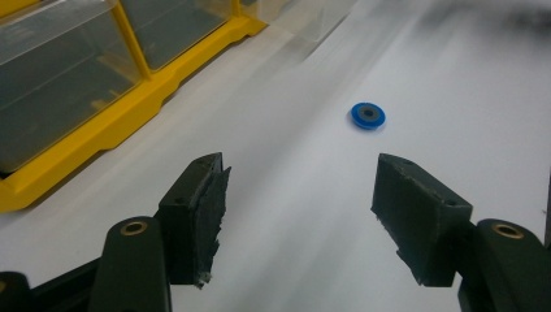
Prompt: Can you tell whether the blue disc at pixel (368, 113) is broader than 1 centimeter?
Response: yep

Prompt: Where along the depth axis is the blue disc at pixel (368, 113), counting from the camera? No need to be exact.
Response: 10 inches

